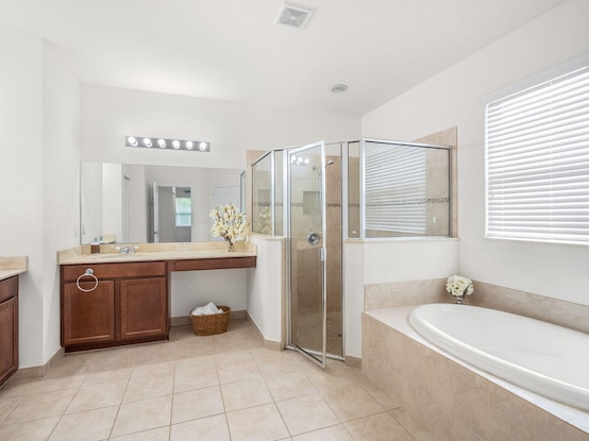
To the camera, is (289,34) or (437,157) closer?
(289,34)

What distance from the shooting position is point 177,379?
2.35m

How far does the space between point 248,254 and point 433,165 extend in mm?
2047

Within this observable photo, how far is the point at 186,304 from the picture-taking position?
3542 mm

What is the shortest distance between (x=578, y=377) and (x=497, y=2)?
2.35 m

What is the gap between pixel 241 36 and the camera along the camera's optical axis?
7.53 ft

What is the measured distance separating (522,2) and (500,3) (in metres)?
0.14

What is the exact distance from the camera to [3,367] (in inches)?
83.6

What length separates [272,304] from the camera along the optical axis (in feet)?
9.42

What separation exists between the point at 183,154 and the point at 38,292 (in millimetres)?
1874

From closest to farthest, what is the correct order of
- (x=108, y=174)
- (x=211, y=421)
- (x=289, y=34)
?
(x=211, y=421) → (x=289, y=34) → (x=108, y=174)

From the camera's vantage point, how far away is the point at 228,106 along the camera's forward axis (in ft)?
11.8

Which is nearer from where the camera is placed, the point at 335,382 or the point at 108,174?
the point at 335,382

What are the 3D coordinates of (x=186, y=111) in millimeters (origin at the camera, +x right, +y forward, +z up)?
(-1246, 3459, 1267)

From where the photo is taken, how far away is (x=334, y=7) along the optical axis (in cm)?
198

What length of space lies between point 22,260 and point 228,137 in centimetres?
225

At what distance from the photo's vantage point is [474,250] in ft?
8.70

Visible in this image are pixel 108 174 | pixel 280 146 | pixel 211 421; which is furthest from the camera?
pixel 280 146

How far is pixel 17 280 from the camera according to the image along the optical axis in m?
2.29

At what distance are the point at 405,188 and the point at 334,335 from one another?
1.57 metres

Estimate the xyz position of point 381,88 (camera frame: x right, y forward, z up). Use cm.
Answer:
(94, 326, 143)

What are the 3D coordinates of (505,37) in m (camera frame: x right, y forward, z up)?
(1.62, 2.31, 1.41)
